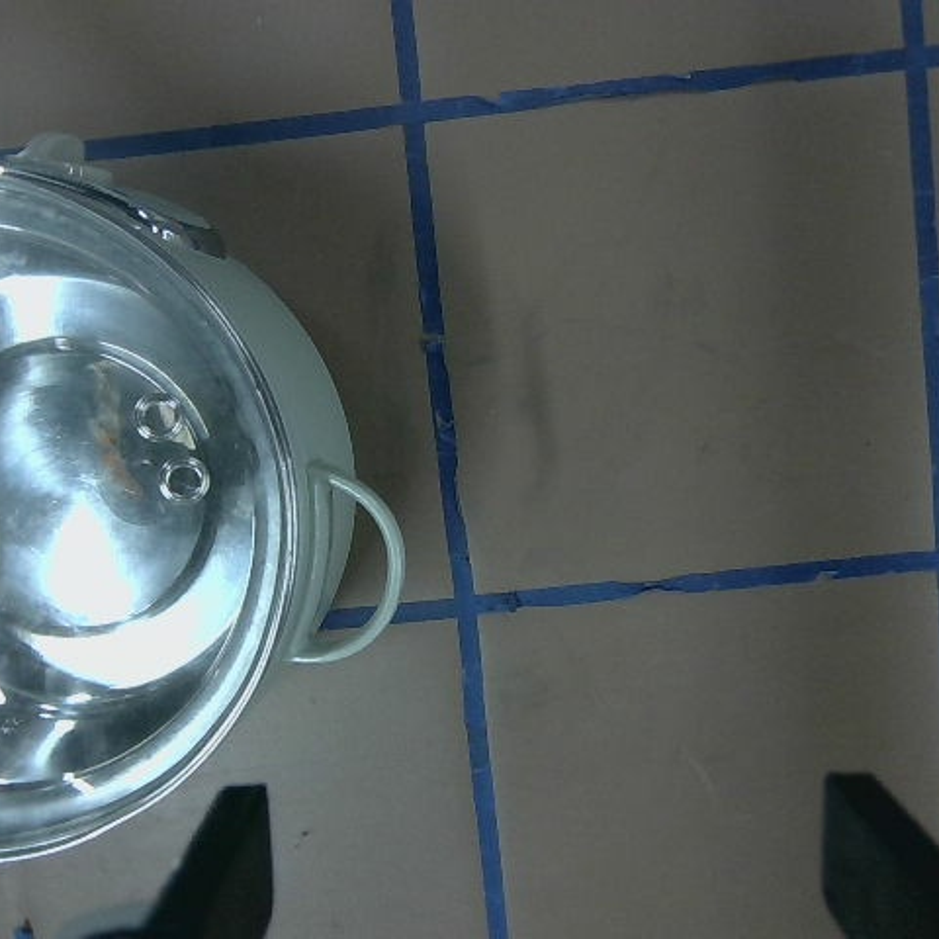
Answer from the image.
The lid within 10 centimetres of the fingers' ends? (yes/no)
No

